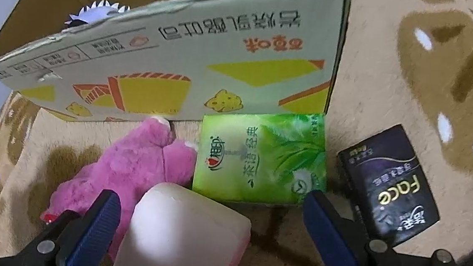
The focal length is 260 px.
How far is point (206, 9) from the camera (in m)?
0.087
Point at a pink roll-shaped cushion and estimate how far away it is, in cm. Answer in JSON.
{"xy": [178, 259], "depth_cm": 10.0}
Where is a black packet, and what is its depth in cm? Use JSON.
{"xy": [386, 184], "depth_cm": 11.3}
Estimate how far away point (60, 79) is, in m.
0.146
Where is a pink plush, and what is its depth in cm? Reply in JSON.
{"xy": [125, 175], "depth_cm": 14.0}
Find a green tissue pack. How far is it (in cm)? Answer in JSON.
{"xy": [261, 159], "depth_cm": 13.5}
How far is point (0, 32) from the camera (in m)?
0.154
